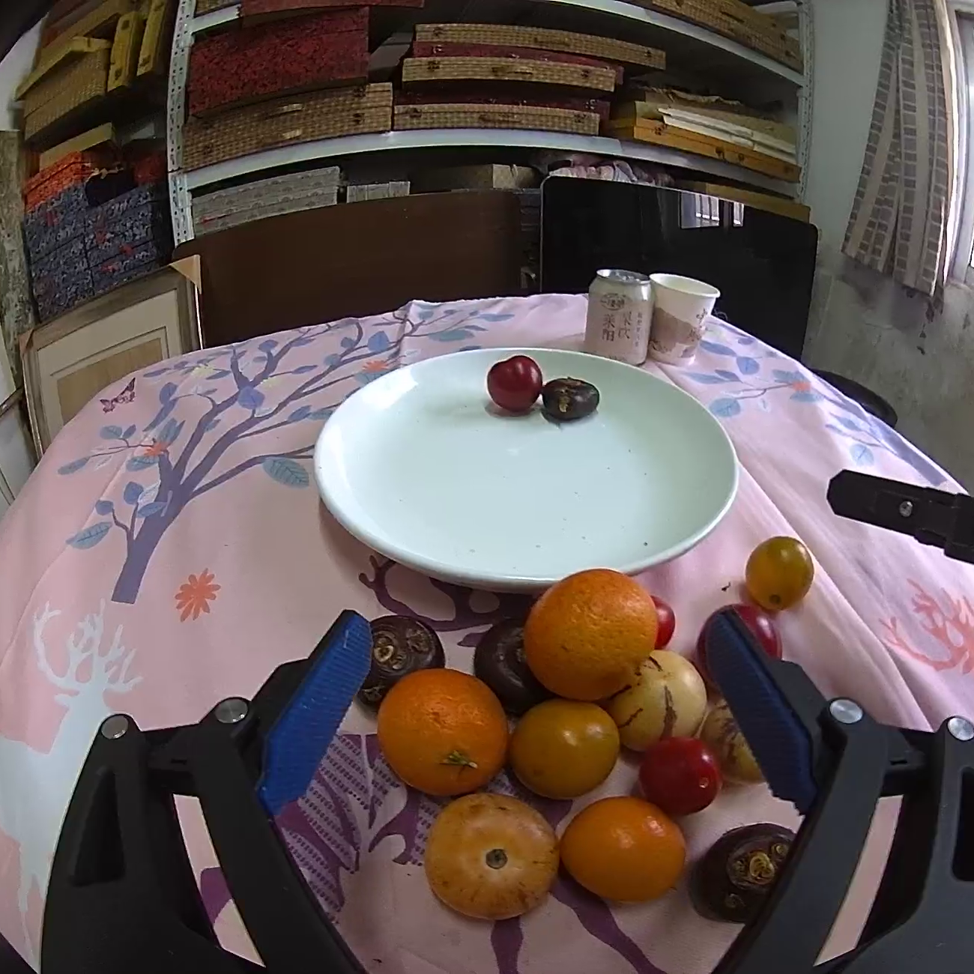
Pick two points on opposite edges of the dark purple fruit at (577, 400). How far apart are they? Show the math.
True span ≈ 4.3 cm
Opposite edges: (542, 400), (599, 400)
Apparent span = 599 - 542 = 57 px
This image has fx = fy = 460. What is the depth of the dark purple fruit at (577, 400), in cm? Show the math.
Depth = focal length * true span / apparent span = 460 * 4.3 / 57 = 34.7 cm
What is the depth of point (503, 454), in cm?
30.2
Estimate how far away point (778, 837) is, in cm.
10.9
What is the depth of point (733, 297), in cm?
121.2
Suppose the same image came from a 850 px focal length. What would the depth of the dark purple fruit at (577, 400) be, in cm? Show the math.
Depth = focal length * true span / apparent span = 850 * 4.3 / 57 = 64.1 cm
